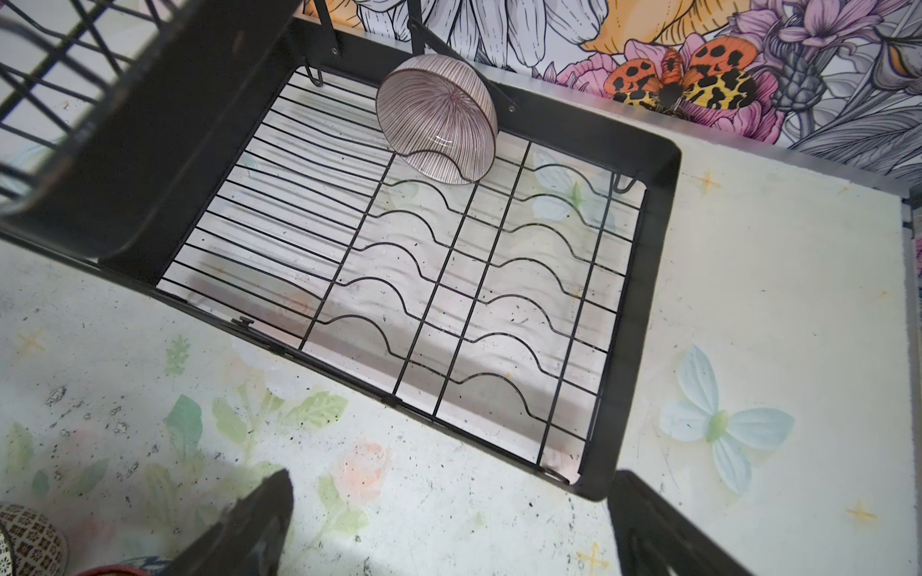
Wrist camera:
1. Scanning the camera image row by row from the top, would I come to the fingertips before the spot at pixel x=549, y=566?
Yes.
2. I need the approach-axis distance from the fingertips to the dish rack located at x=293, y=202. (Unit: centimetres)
28 cm.
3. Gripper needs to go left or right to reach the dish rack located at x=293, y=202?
Left.
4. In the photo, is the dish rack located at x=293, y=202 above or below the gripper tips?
Above.
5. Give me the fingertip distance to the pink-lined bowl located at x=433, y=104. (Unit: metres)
0.31 m.
